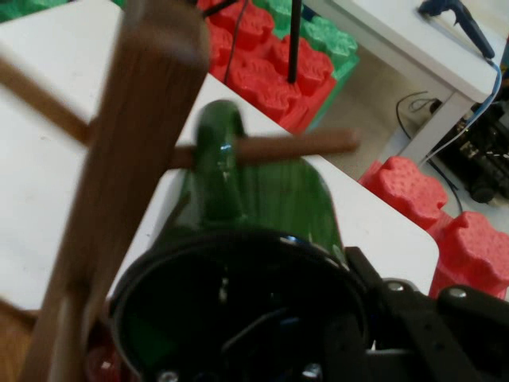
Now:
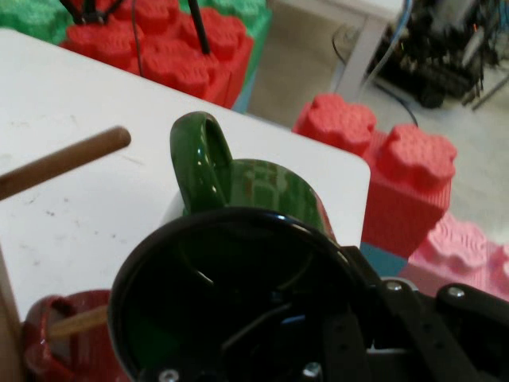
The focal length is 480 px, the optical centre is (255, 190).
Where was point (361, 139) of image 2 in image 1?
[429, 215]
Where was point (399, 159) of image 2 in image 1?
[464, 248]
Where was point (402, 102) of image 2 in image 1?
[451, 186]
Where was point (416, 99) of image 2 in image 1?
[466, 187]
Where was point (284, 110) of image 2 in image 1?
[334, 159]
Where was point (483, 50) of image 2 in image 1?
out of view
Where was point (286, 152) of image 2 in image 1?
[356, 206]
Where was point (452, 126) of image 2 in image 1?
[496, 224]
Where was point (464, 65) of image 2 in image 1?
out of view
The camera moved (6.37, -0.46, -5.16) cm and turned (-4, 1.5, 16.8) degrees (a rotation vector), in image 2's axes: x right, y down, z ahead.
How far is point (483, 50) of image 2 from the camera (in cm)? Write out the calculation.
Same point in image 1: out of view, so can't triangulate
Estimated depth ≈ 186.4 cm
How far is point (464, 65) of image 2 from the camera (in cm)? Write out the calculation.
Same point in image 1: out of view, so can't triangulate
Estimated depth ≈ 182.7 cm
